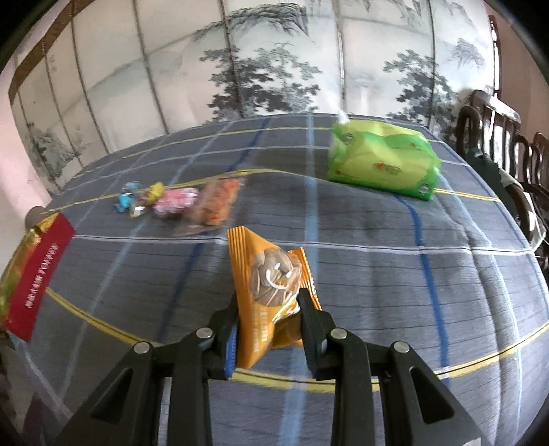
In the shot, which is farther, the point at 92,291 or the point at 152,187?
the point at 152,187

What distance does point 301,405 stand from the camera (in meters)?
0.093

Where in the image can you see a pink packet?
(175, 202)

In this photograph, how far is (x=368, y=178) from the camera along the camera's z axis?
198 mm

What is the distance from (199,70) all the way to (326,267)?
1.081 metres

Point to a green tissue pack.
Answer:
(381,165)

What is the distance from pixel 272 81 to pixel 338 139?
833 millimetres

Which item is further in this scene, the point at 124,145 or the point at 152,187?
the point at 124,145

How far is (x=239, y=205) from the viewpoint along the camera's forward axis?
226mm

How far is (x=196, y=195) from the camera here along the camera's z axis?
0.225 m

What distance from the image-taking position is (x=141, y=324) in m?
0.140

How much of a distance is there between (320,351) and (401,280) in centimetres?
10.8

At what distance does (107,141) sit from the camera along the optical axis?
1.002 meters

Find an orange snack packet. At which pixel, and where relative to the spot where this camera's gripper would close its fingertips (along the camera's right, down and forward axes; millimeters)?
[268,278], offset (-2, -18, -35)

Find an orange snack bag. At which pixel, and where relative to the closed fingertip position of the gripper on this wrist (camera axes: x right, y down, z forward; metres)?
(216,206), offset (-0.057, -0.069, 0.085)

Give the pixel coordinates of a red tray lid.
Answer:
(38, 274)

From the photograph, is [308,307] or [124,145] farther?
[124,145]

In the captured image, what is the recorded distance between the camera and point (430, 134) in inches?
13.75

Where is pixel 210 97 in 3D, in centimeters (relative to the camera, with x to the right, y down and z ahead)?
(-29.8, -69.1, 85.3)

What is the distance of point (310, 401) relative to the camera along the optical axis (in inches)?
3.69

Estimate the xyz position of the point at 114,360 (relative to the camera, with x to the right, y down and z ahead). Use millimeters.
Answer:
(-129, 102, 116)

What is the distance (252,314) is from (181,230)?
160mm
